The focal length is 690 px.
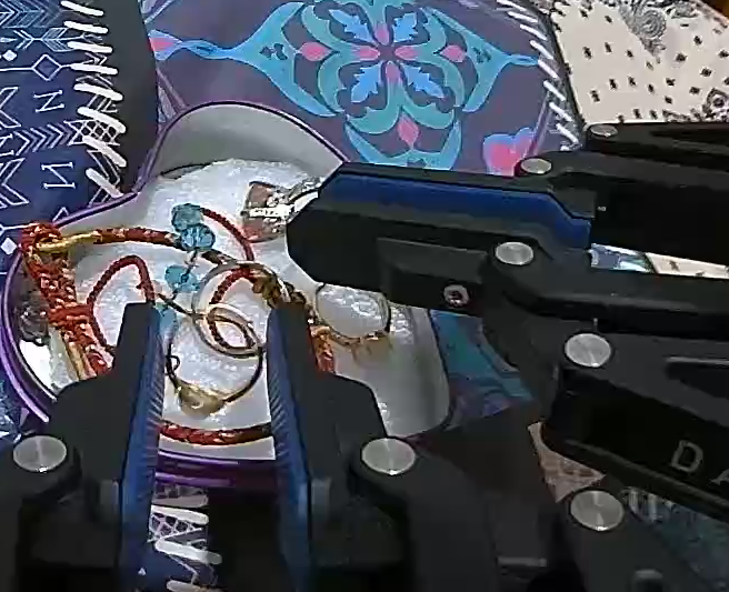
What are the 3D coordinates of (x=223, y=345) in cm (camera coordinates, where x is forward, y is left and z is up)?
(14.9, 3.0, -1.1)

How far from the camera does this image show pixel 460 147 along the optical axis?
0.824 feet

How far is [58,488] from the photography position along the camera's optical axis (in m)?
0.07

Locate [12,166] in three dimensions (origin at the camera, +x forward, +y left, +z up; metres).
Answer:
(0.161, 0.093, 0.032)

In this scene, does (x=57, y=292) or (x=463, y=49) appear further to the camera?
(x=463, y=49)

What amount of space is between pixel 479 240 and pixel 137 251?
7.4cm

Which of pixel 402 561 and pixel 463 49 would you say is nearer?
pixel 402 561

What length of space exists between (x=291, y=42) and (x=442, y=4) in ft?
0.28

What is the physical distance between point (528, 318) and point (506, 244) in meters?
0.02

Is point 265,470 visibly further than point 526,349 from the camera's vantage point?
Yes

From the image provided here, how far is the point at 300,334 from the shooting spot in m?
0.11

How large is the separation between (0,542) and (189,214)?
107 mm

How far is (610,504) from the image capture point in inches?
3.13

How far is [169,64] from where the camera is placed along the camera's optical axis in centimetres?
19.5

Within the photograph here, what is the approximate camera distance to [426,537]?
0.07m

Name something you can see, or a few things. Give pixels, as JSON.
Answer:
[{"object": "purple heart-shaped tin", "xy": [41, 383]}, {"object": "thin gold ring", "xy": [219, 347]}, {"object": "red cord bracelet", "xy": [97, 283]}]

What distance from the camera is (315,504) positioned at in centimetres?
8.1

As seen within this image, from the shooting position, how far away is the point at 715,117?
349 mm
